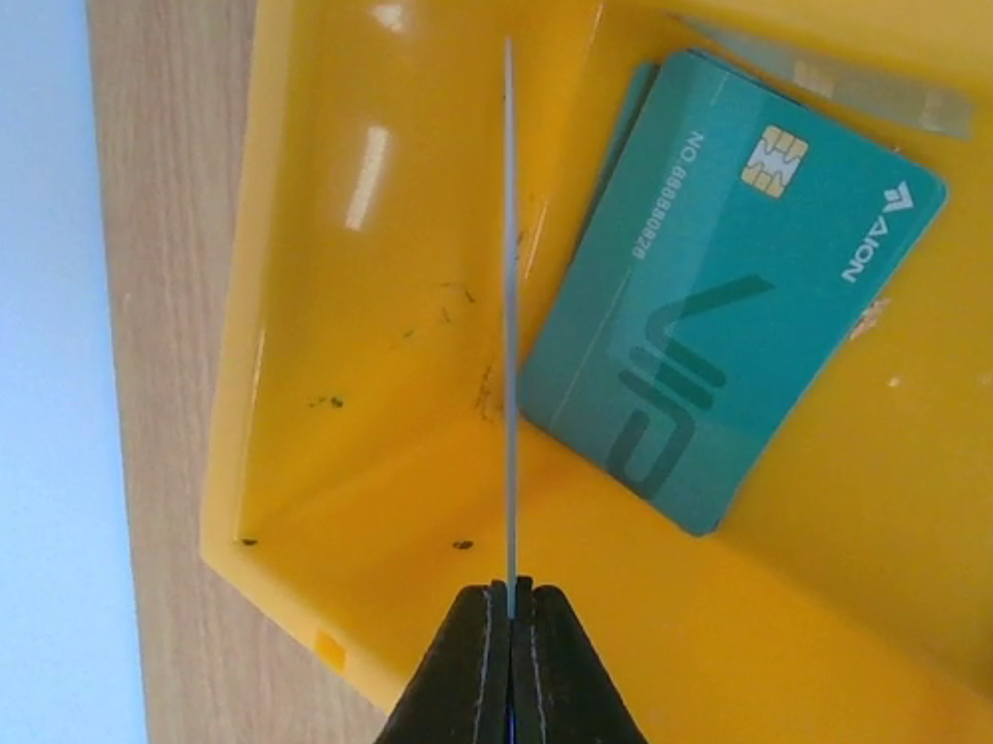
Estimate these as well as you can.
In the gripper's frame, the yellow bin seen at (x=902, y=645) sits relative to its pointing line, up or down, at 45 millimeters down.
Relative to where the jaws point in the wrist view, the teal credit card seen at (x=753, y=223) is 30 millimeters up.
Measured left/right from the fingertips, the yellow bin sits 76 millimeters to the right.
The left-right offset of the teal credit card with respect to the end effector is 45 millimeters to the right.
